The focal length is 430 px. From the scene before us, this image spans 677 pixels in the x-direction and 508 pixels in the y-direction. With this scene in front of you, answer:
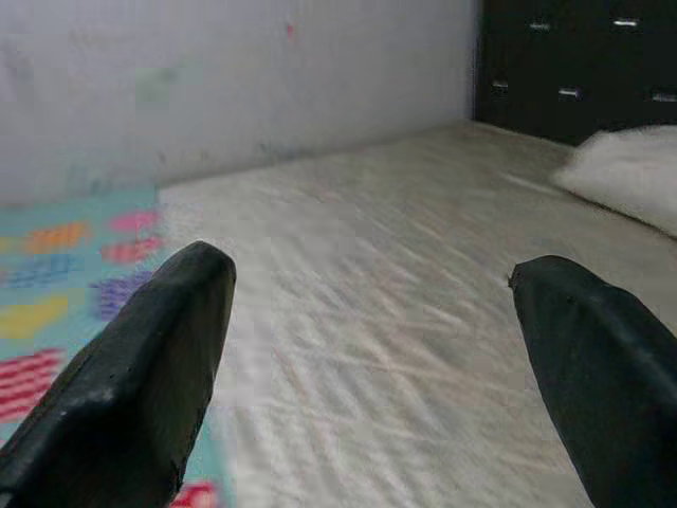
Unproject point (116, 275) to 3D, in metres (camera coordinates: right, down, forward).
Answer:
(-0.439, 0.051, 0.848)

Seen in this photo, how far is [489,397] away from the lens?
0.53m

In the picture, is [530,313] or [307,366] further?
[307,366]

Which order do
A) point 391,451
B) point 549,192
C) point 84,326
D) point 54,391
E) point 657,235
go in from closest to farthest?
point 54,391, point 391,451, point 84,326, point 657,235, point 549,192

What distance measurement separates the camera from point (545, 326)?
0.292 ft

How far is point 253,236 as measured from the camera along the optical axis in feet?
3.15

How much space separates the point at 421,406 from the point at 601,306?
494mm

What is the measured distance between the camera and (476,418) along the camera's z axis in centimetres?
50.8

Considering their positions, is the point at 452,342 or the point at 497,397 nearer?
the point at 497,397

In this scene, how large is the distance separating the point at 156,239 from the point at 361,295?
0.52 meters

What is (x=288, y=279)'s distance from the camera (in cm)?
79.7

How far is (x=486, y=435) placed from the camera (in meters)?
0.49

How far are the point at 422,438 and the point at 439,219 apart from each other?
56.5 centimetres

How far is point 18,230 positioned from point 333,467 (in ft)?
3.30

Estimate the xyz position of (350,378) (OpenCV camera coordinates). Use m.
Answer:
(0.016, 0.172, 0.578)

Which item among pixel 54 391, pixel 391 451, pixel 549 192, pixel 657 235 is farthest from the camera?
pixel 549 192

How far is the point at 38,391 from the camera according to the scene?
1.969ft

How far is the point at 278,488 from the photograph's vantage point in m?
0.45

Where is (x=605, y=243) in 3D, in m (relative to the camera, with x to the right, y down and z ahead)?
(0.518, -0.012, 0.831)

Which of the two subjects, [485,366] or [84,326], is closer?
[485,366]

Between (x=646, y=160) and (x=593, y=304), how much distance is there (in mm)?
994

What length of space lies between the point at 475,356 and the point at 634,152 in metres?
0.63

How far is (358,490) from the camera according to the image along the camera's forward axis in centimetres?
44.5
